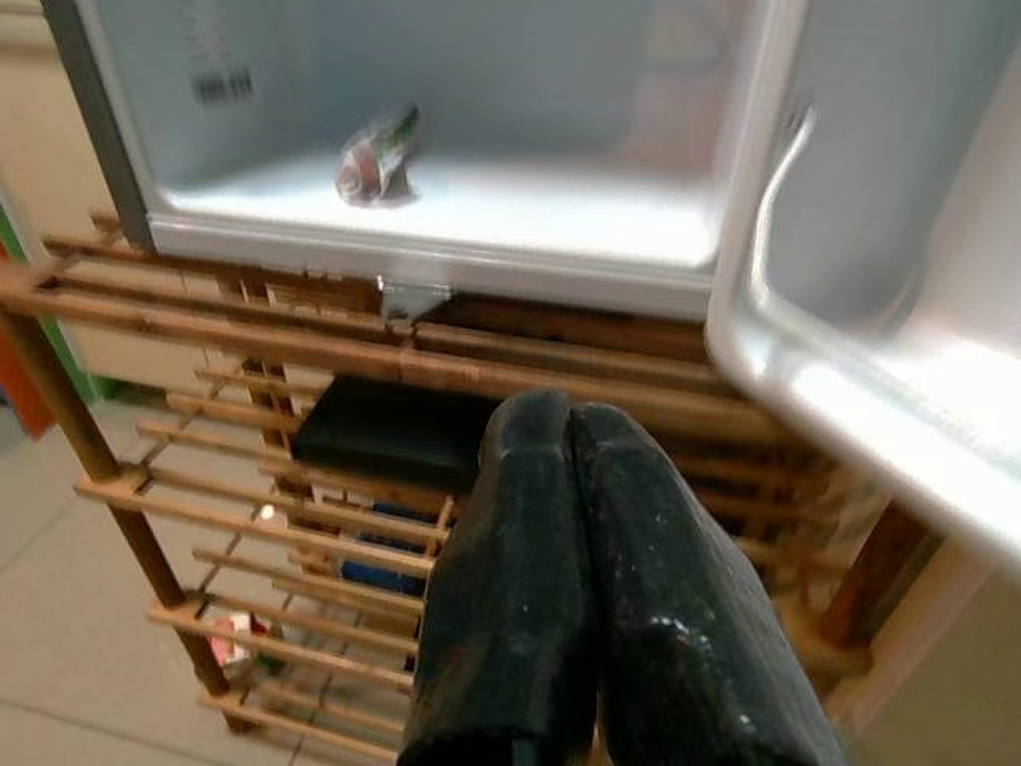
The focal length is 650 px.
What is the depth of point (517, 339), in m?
0.347
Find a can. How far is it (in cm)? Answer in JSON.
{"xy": [375, 153], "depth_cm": 42.3}
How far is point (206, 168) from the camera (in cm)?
41.4
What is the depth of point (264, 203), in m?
0.388
